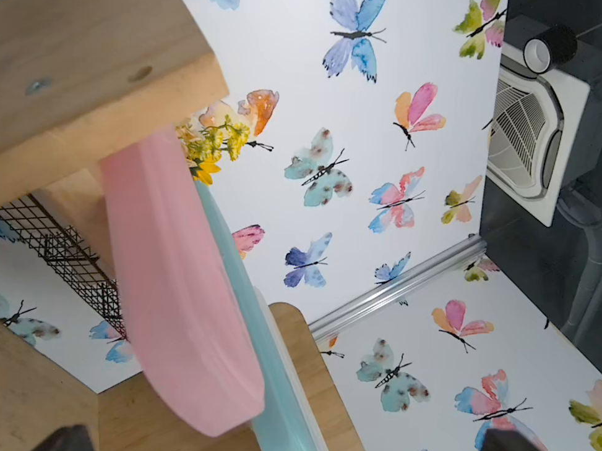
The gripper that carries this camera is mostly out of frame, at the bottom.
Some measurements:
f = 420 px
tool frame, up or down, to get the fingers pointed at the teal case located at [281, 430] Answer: Down.
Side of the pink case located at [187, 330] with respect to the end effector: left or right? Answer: Left.
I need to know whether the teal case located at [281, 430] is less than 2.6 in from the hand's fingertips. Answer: No.
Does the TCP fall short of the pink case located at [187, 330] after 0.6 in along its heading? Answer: Yes.
